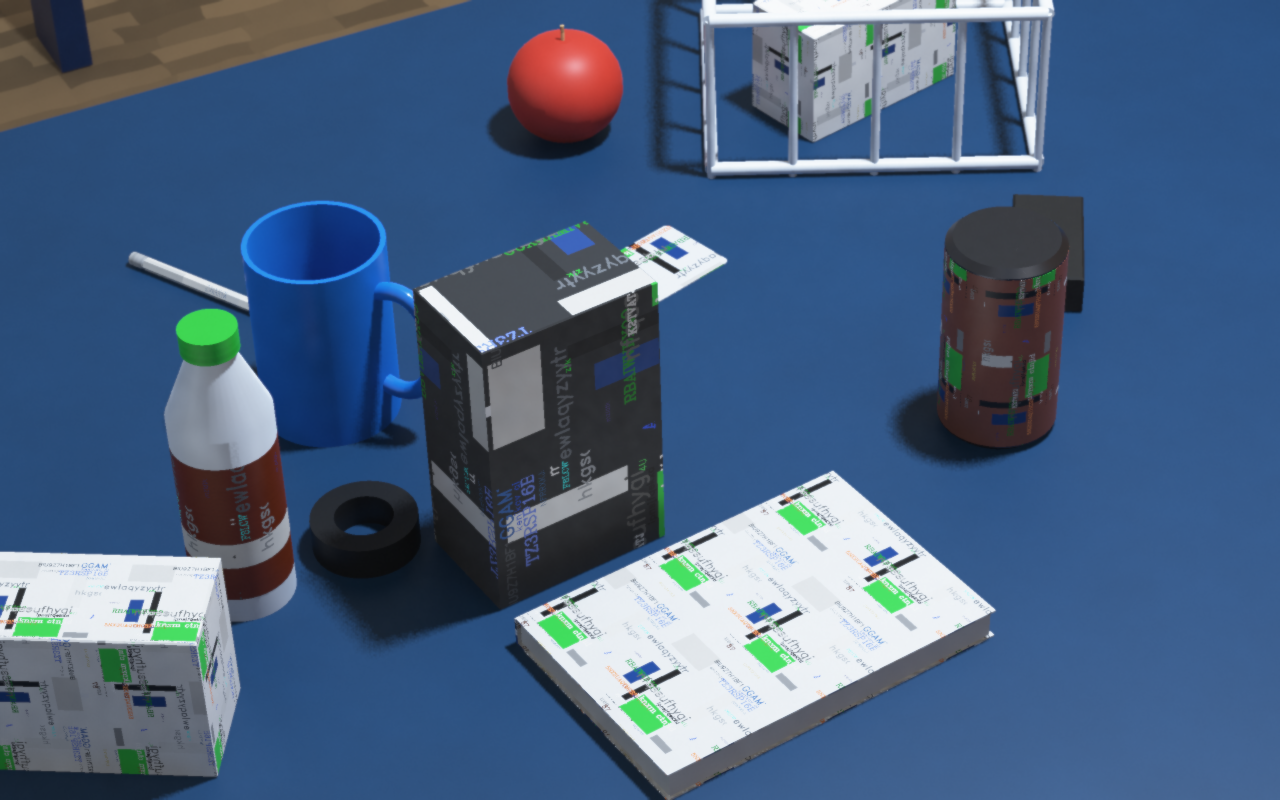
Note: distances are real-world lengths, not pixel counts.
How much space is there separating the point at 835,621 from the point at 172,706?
33.4cm

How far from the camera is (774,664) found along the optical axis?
1.462 metres

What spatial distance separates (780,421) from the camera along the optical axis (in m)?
1.643

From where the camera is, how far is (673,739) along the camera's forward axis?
1422 mm

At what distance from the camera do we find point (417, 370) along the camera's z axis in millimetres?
1689

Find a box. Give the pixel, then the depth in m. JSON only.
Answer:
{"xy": [846, 62], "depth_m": 1.849}

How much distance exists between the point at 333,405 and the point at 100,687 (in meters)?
0.269

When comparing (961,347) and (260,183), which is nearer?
(961,347)

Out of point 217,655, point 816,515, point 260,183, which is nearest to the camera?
point 217,655

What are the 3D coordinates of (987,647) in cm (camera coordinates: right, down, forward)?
(17.6, 12.6, 149.4)

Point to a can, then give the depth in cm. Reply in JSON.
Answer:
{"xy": [1001, 326], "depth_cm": 156.2}

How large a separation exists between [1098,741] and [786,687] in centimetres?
15.5

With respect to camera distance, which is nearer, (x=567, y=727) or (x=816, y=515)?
(x=567, y=727)

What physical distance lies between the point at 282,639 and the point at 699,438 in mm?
268

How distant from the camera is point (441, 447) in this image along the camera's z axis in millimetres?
1512

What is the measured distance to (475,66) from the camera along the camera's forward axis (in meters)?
1.950

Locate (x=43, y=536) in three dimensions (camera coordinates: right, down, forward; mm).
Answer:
(-321, 73, 1582)

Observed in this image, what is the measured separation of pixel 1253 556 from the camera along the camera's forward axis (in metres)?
1.543

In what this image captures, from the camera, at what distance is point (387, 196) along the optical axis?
6.007 ft
